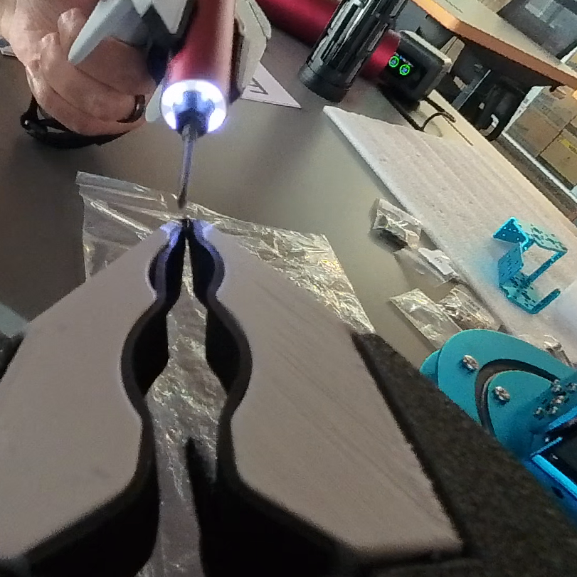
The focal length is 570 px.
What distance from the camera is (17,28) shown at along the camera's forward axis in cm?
28.3

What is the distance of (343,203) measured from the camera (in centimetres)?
45.5

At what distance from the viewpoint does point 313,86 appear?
609 mm

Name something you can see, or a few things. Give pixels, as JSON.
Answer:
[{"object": "clear plastic bag", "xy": [281, 260]}]

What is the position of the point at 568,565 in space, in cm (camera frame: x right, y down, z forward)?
(2.9, 3.0, 6.8)

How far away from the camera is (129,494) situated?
2.66 inches

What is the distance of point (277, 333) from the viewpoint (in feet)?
0.319

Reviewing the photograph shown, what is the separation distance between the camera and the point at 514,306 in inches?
18.51

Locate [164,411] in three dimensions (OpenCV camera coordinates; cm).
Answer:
(-5.2, 4.9, 22.5)

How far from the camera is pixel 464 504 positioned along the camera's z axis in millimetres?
73

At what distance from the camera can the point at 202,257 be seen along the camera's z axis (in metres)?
0.119
